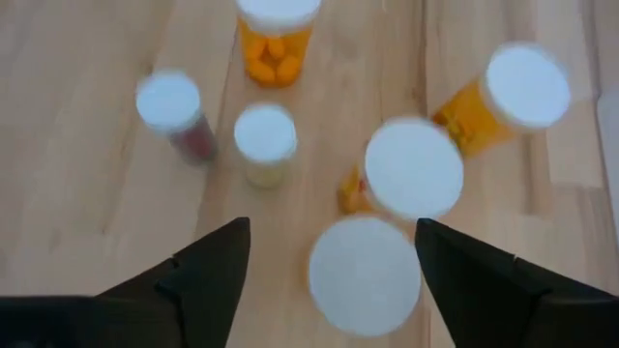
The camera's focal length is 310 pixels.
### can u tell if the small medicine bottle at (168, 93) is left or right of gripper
left

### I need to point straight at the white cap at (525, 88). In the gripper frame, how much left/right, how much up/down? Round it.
right: 10 cm; up: 4 cm

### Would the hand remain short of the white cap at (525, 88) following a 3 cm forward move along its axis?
yes

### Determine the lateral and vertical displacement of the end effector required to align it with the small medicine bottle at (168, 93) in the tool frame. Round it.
left: 7 cm; up: 4 cm

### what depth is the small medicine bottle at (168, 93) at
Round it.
roughly 14 cm

